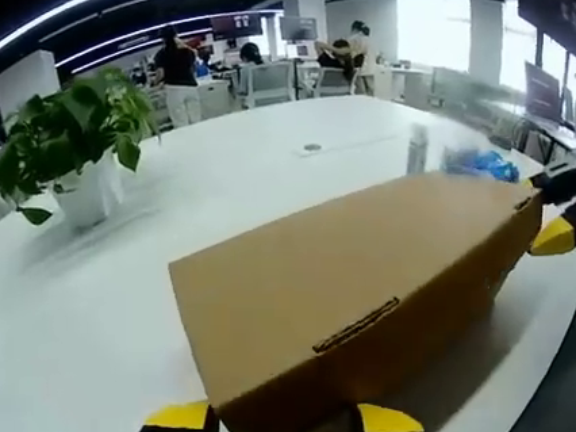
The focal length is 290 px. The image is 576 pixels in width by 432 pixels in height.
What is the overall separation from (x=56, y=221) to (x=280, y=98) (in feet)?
8.532

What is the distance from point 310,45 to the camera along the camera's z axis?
133.13 inches

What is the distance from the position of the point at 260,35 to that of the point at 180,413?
3641 millimetres

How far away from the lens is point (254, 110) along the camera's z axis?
1.087 meters

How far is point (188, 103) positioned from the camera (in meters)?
2.586

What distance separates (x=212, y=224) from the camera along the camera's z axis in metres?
0.420

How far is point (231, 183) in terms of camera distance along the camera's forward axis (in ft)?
1.737

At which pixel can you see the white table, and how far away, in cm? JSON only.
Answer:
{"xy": [43, 327], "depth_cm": 26.6}

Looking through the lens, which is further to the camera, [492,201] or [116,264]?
[116,264]

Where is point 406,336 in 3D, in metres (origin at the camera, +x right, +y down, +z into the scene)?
(0.052, 0.051, 0.109)

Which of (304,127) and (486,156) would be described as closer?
(486,156)

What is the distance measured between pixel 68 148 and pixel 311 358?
46.5cm

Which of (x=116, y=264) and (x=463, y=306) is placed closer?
(x=463, y=306)

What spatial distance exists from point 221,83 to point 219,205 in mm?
2817

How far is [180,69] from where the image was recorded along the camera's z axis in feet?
7.745

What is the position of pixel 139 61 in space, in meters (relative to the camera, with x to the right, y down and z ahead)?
(-3.150, -3.583, 5.019)

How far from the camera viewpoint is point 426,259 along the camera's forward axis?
12.7 cm

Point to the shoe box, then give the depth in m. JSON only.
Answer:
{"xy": [361, 279], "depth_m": 0.121}

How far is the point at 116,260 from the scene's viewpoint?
1.213 feet
